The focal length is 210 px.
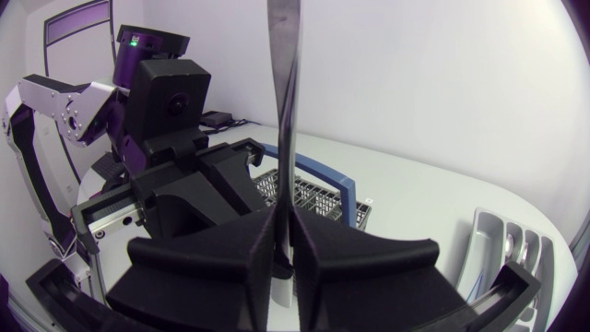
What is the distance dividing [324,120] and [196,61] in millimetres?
1034

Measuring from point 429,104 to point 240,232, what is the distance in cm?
67.1

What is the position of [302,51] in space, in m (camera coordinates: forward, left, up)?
(0.735, -0.063, 0.401)

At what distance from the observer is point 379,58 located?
568 millimetres

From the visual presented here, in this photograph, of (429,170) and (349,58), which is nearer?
(429,170)

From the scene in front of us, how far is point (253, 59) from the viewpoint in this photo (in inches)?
36.36

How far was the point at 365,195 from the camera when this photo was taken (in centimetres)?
49.7

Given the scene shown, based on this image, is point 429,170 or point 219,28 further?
point 219,28

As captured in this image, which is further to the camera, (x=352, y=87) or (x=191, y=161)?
(x=352, y=87)

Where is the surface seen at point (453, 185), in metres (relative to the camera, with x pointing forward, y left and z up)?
(0.461, -0.481, -0.088)

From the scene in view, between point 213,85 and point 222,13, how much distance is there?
1.558 ft

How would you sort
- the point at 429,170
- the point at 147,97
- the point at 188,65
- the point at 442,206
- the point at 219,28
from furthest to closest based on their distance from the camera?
the point at 219,28 > the point at 429,170 > the point at 442,206 > the point at 188,65 > the point at 147,97

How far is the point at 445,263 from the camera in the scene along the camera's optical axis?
27.3 centimetres

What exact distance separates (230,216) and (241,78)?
1054mm

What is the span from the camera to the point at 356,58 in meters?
0.62

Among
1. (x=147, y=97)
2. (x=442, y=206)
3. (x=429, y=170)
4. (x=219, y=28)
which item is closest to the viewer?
(x=147, y=97)

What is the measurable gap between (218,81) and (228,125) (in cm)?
32.2

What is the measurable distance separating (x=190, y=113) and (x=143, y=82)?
39 mm

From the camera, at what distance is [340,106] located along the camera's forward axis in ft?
2.42

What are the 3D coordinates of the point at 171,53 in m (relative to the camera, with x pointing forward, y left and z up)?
(0.125, 0.085, 0.075)

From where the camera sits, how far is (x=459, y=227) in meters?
0.33

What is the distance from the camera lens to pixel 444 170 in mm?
533

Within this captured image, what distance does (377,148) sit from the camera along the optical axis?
709mm
